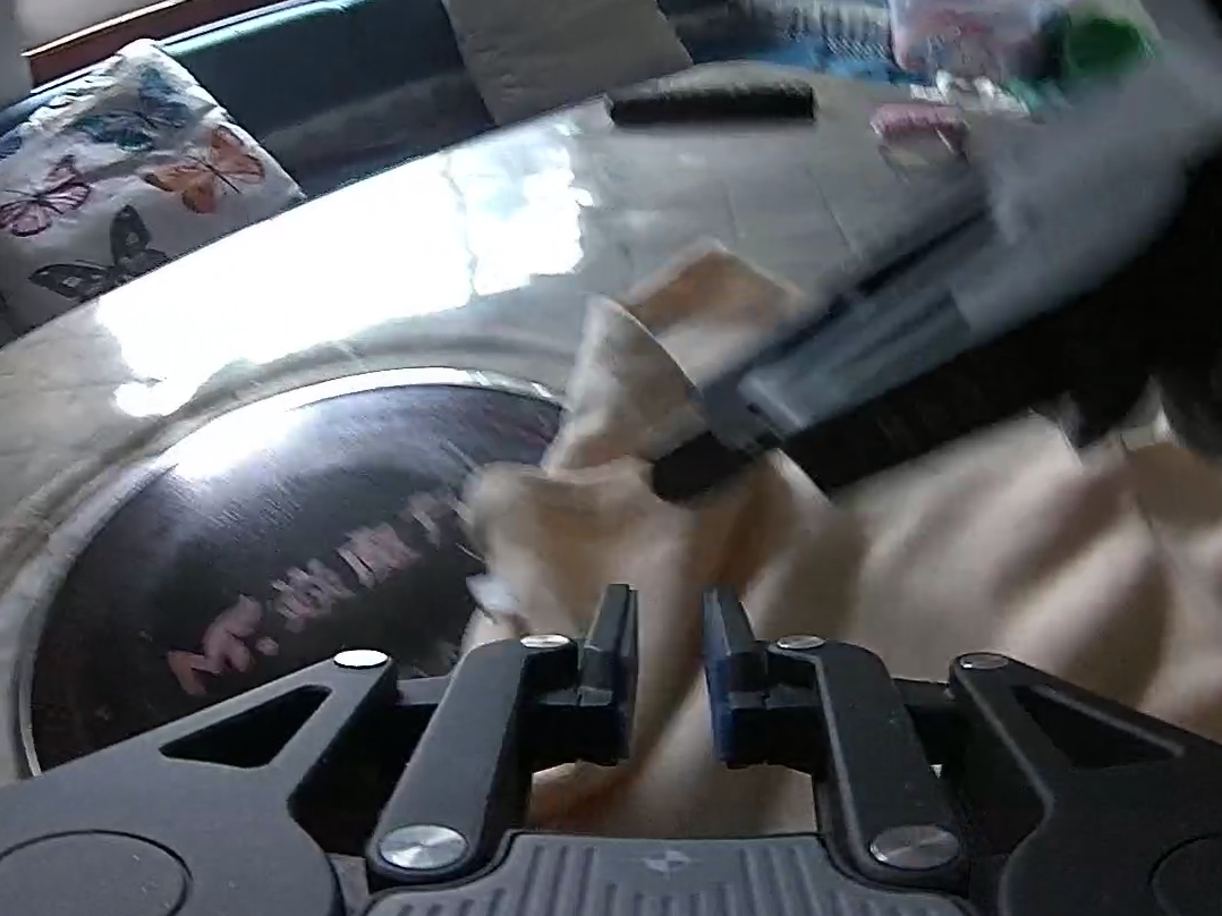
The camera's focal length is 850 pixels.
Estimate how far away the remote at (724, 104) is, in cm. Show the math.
Physical size ≈ 16.5 cm
Edges: (608, 108), (817, 102)
Size in pixels = √((817 - 608)² + (108 - 102)²) = 209 px
Depth = focal length × physical size / size in pixels = 850 × 16.5 / 209 = 67.1 cm
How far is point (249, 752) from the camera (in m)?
0.077
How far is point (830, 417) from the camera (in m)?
0.136
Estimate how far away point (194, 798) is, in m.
0.061
